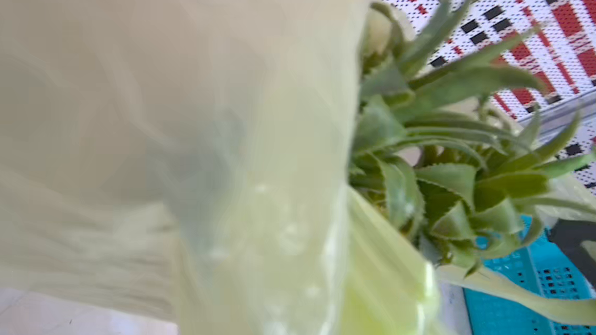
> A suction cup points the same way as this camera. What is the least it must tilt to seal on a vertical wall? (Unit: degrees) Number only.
39
